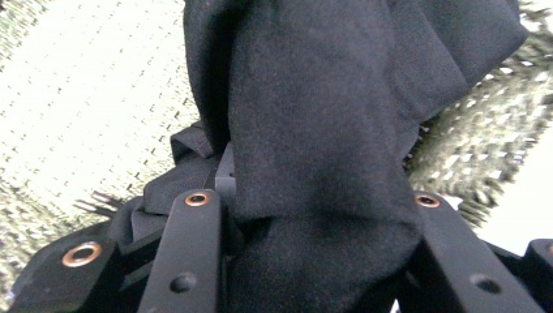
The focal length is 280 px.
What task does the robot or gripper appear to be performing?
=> It appears to be handling a piece of dark fabric, possibly picking it up or arranging it.
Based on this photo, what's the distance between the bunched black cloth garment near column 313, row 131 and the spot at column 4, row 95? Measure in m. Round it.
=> 0.31 m
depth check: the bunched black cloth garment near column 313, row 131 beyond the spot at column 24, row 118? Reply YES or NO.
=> NO
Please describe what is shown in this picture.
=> A close-up view shows bunched black fabric between dark gripper fingers with copper-coloured round fittings, above a light, woven-looking textile with fringed edges.
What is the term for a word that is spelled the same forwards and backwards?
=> A palindrome
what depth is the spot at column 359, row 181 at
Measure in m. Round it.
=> 0.06 m
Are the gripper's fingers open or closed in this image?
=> The gripper's fingers appear to be spread open, with dark fabric between them.
